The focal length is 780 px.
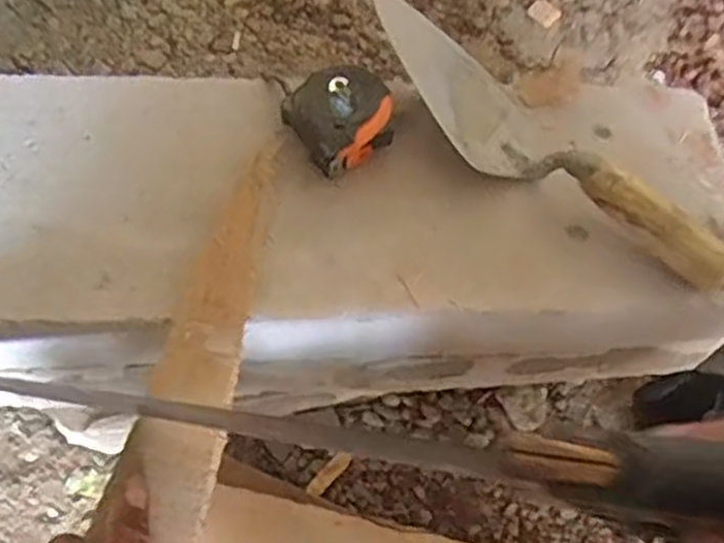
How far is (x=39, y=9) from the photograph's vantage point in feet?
2.73

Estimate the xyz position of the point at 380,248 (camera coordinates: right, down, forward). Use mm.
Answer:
(12, -16, 528)

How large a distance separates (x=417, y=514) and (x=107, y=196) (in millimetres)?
375

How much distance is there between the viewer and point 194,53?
86.4 cm

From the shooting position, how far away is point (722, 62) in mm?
900

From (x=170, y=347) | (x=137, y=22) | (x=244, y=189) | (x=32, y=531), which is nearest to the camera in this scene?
(x=170, y=347)

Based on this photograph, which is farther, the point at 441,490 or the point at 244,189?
the point at 441,490

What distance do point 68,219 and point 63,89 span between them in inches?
4.20

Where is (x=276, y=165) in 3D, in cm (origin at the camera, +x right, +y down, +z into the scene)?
(-5.9, -7.3, 53.4)

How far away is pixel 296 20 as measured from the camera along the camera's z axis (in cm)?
90.9

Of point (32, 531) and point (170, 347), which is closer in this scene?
point (170, 347)

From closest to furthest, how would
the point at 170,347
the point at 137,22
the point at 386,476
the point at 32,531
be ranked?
the point at 170,347 < the point at 32,531 < the point at 386,476 < the point at 137,22

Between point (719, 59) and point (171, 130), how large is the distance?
2.154 feet

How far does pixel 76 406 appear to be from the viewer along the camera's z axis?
1.944 ft

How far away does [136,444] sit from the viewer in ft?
1.42

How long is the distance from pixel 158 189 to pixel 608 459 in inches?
13.40

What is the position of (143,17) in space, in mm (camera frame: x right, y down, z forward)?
(-248, -288, 872)

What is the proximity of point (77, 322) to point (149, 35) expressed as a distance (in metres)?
0.49

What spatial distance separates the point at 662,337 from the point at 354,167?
265mm

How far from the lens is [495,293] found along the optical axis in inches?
20.79

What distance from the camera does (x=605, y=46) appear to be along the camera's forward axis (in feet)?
3.02

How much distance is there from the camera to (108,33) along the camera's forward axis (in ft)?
2.80
